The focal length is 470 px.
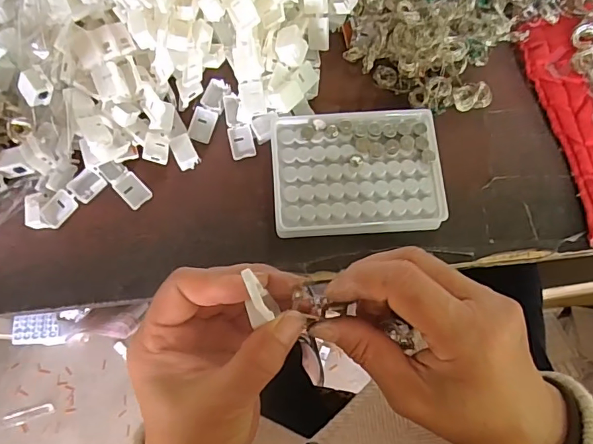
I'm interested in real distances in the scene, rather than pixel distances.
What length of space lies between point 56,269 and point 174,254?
0.09 metres

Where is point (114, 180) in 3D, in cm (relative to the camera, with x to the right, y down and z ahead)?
(-14.8, -3.4, 37.9)

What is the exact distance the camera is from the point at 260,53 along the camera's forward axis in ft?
1.23

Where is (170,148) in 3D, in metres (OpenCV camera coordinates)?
(-0.104, -0.061, 0.384)

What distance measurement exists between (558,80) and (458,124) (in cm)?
9.9

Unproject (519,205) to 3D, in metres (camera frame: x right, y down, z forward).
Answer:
(0.184, -0.013, 0.385)

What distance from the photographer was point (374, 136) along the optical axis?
0.37 meters

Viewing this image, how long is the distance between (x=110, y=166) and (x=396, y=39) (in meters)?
0.26

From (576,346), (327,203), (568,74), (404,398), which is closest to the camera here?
(404,398)

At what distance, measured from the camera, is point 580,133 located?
395 millimetres

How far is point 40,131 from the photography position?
0.37 m

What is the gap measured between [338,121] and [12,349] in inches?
38.27

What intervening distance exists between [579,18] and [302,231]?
1.041 feet

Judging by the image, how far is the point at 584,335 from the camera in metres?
0.95

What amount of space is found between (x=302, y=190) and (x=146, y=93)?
14.8cm

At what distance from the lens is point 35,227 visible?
0.37 metres

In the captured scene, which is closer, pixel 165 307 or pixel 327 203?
pixel 165 307

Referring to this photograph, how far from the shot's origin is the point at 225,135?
39.4cm

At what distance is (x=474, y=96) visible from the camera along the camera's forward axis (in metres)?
0.39

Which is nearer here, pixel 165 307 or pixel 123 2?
pixel 165 307

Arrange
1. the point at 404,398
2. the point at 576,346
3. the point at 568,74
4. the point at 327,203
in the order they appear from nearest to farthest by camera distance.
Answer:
the point at 404,398 < the point at 327,203 < the point at 568,74 < the point at 576,346

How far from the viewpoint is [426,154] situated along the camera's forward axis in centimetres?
36.2

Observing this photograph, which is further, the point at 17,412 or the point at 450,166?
the point at 17,412
